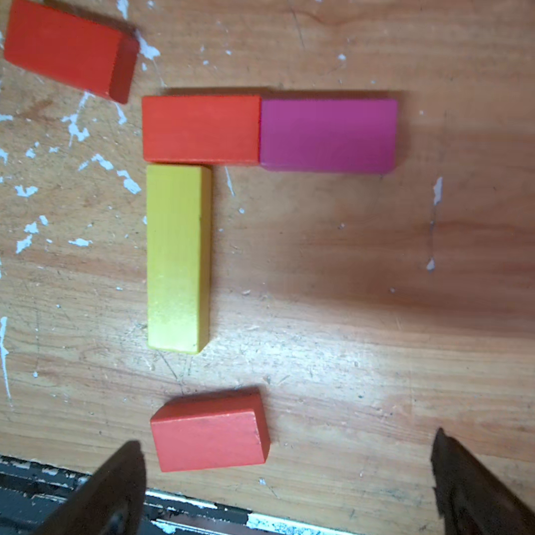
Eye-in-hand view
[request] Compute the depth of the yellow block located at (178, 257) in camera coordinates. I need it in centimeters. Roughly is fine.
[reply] 17 centimeters
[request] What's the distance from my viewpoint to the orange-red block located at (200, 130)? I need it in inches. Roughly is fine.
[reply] 6 inches
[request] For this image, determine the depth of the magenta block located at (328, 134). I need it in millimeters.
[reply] 150 millimeters
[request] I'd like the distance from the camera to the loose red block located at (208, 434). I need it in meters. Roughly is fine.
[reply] 0.18 meters
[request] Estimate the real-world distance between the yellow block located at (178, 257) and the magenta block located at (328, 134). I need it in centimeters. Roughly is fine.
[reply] 9 centimeters
